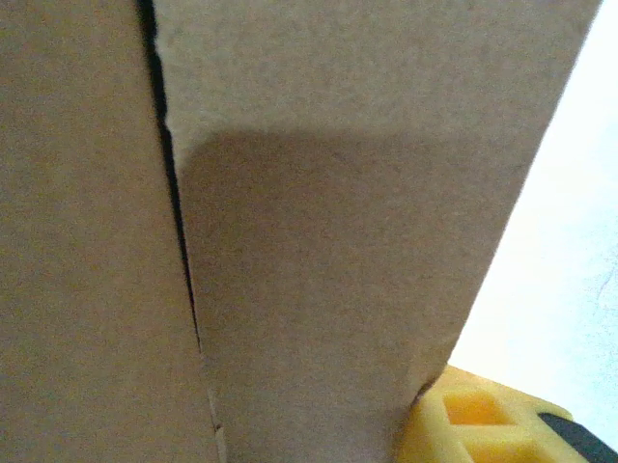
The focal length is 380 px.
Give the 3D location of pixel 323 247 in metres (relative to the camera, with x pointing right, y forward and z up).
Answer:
(0.003, 0.055, -0.002)

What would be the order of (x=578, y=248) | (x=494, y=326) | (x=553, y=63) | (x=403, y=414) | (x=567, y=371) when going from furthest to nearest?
(x=494, y=326) → (x=578, y=248) → (x=567, y=371) → (x=403, y=414) → (x=553, y=63)

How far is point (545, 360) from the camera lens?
21.2cm

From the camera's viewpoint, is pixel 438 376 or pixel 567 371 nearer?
pixel 438 376

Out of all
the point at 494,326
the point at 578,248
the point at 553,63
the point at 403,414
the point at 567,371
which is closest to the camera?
the point at 553,63

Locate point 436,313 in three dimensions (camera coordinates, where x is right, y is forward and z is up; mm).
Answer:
(22, 61, -13)

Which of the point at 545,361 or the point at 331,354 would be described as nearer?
the point at 331,354

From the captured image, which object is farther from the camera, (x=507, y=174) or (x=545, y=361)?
(x=545, y=361)

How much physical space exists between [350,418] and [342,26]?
0.066 meters

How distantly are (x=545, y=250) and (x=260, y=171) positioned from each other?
0.251 m

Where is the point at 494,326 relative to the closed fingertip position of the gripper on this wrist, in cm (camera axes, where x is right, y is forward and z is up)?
(13.0, 16.5, -2.9)

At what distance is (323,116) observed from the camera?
0.148 ft

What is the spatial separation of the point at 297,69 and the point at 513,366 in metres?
0.250

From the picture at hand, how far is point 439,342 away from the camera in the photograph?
0.211 ft

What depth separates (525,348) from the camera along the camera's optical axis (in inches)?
8.95

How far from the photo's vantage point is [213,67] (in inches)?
1.65

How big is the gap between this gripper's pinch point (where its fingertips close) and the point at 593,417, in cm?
17.0

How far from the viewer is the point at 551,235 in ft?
0.786

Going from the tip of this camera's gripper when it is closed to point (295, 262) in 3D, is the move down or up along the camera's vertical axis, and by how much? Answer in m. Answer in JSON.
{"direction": "up", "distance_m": 0.031}

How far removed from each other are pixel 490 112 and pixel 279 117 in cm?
2.5

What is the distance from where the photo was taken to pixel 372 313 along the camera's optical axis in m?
0.060

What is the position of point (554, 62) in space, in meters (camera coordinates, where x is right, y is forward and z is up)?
(0.028, 0.042, 0.019)

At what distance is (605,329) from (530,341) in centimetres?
4.4

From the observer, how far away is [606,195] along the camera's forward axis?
0.700 feet

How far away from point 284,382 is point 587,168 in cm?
25.2

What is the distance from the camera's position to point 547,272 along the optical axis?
0.764 ft

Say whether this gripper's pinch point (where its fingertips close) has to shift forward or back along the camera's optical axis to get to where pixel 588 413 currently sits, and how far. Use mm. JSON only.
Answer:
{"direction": "forward", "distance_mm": 89}
